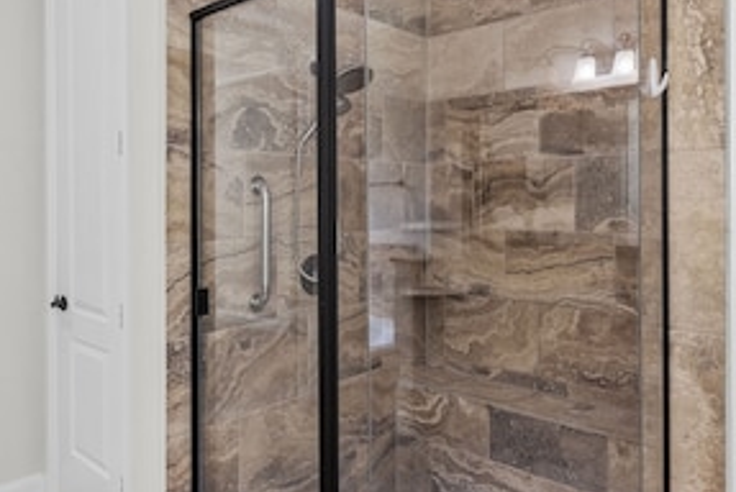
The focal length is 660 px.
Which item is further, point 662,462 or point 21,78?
point 21,78

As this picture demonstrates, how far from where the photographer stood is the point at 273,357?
2216 millimetres

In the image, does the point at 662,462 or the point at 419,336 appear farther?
the point at 419,336

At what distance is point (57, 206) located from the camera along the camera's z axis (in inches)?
104

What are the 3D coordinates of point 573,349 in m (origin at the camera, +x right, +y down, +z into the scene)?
(0.69, 0.34, 2.39)

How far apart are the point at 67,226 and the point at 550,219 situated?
6.07 ft

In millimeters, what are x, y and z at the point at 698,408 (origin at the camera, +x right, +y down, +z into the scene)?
(818, 390, 1782)

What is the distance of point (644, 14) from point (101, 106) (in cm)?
182

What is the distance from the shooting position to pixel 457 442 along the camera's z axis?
8.38 feet

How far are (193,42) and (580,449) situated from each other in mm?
1913

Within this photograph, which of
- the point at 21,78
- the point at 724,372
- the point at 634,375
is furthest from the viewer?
the point at 21,78

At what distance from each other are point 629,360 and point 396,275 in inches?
29.3

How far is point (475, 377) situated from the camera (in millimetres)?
2562

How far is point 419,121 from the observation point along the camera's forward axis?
2.23 m

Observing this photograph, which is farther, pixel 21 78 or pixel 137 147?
pixel 21 78

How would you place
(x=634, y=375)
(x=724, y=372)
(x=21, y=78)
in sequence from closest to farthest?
(x=724, y=372), (x=634, y=375), (x=21, y=78)

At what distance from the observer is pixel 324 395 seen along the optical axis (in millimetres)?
1919

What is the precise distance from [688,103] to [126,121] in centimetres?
170

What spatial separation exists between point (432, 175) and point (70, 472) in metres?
1.87

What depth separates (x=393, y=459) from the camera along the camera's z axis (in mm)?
2278

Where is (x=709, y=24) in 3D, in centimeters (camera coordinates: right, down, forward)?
(84, -56, 165)

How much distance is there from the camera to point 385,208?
2.10 meters

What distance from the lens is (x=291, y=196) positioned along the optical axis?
2.09m
